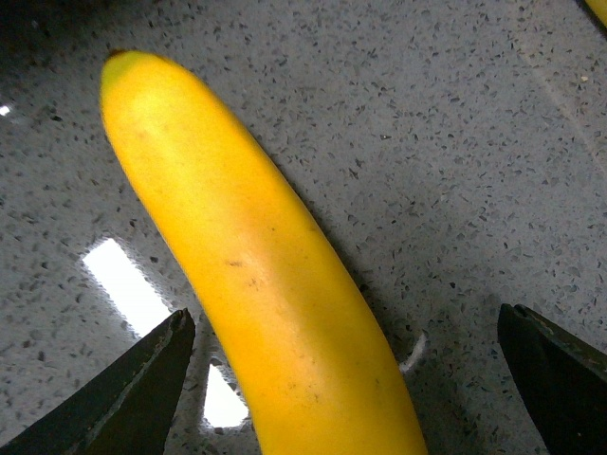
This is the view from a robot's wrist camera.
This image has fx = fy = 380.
Q1. Where along the depth axis is point (128, 185), counting from the camera?
A1. approximately 11.9 cm

Q2. Where along the depth axis is point (154, 212), counting from the camera?
A2. approximately 9.4 cm

Q3. Where along the depth axis is point (330, 210), counting from the camera?
A3. approximately 12.2 cm

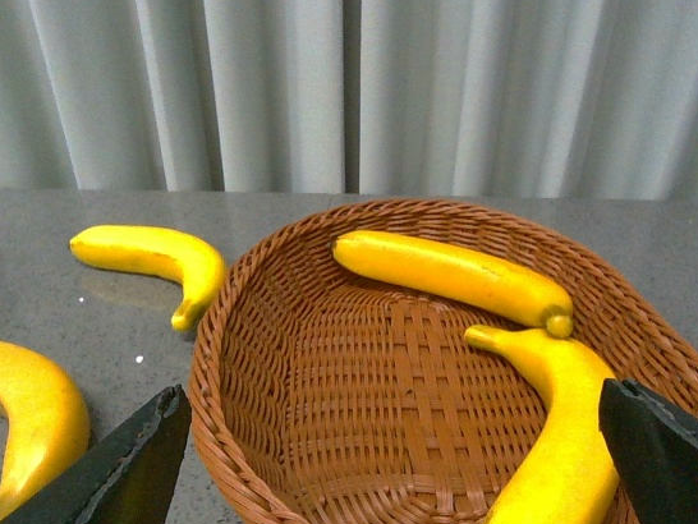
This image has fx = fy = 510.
Q4. Where along the depth axis is point (122, 435), counting from the camera?
A4. approximately 8.1 cm

Q5. Where along the depth axis is point (547, 495), counting from the camera?
A5. approximately 20.6 cm

Q6. Where along the depth axis is point (535, 238), counting from the camera?
A6. approximately 38.4 cm

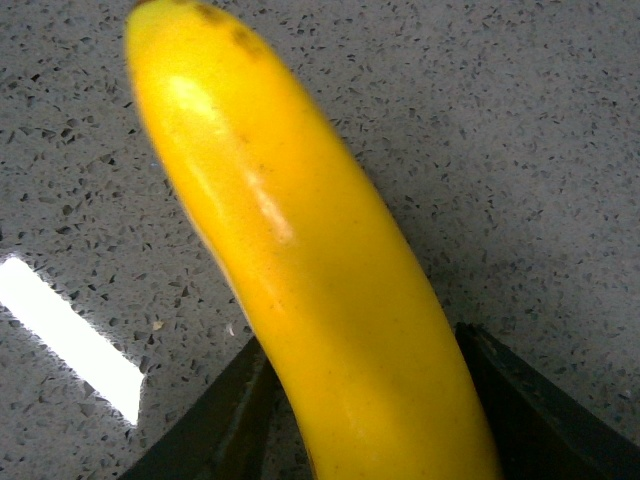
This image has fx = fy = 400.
Q7. Where along the depth axis is point (529, 80), counting from the camera?
A7. approximately 12.6 cm

Q8. Where along the depth axis is point (537, 198), counting from the camera?
A8. approximately 11.9 cm

Q9. Where along the depth axis is point (222, 339), counting from the camera?
A9. approximately 9.6 cm

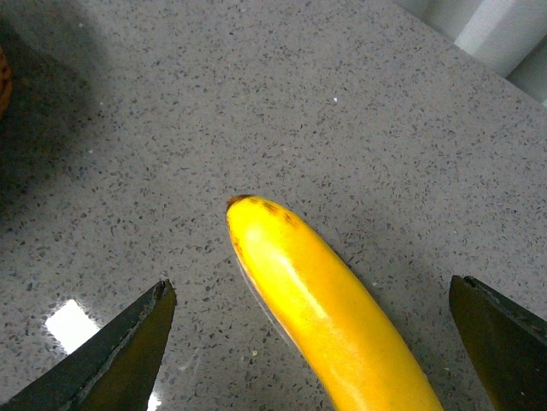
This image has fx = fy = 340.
Q10. Where along the depth axis is point (201, 84), counting from the camera?
A10. approximately 20.3 cm

Q11. Where along the depth axis is point (2, 138), counting from the camera?
A11. approximately 18.6 cm

Q12. Where along the depth axis is point (24, 157), counting from the camera?
A12. approximately 18.2 cm

